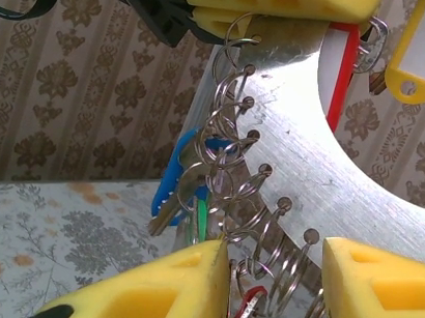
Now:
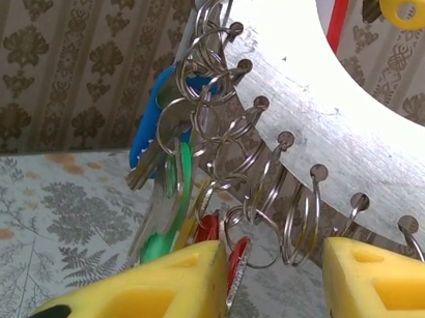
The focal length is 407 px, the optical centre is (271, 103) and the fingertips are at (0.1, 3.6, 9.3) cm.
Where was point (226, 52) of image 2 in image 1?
[238, 122]
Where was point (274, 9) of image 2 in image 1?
[282, 87]
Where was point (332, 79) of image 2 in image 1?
[328, 152]
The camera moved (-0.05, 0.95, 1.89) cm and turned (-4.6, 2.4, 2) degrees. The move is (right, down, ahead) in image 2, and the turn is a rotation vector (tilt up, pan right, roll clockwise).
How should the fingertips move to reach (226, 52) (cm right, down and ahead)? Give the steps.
Match in image 1: (238, 122)
Lens distortion: small
With the camera's turn undone = (238, 122) rotated by (4.6, -2.4, -2) degrees = (221, 91)
Parallax in y = 91 - 52 = 39 px
Pixels from centre = 91 - 103 = -12 px
Depth = (focal length * move down - pixels from centre * move ahead) / parallax = (407 * 0.95 - (-12) * 1.89) / 39 = (386.65 - (-22.68)) / 39 = 409.33 / 39 = 10.5 cm
Right of the camera = (x - centre x) * depth / focal length = (226 - 271) * 10.5 / 407 = -1.2 cm
Down from the camera = (y - centre y) * depth / focal length = (52 - 103) * 10.5 / 407 = -1.3 cm
From the fingertips = (right, down, depth) - fingertips = (-1.2, -1.3, 10.5) - (0.1, 3.6, 9.3) = (-1.3, -4.9, 1.2) cm
Would closing now pinch that exact spot? no
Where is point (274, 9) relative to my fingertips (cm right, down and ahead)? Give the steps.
Match in image 1: (282, 87)
Lens distortion: small
With the camera's turn undone = (282, 87) rotated by (4.6, -2.4, -2) degrees = (264, 54)
Parallax in y = 54 - 9 = 45 px
Pixels from centre = 54 - 103 = -49 px
Depth = (focal length * move down - pixels from centre * move ahead) / parallax = (407 * 0.95 - (-49) * 1.89) / 45 = (386.65 - (-92.61)) / 45 = 479.26 / 45 = 10.7 cm
Right of the camera = (x - centre x) * depth / focal length = (274 - 271) * 10.7 / 407 = 0.1 cm
Down from the camera = (y - centre y) * depth / focal length = (9 - 103) * 10.7 / 407 = -2.5 cm
From the fingertips = (right, down, depth) - fingertips = (0.1, -2.5, 10.7) - (0.1, 3.6, 9.3) = (0.0, -6.1, 1.4) cm
Would closing now pinch that exact spot? no
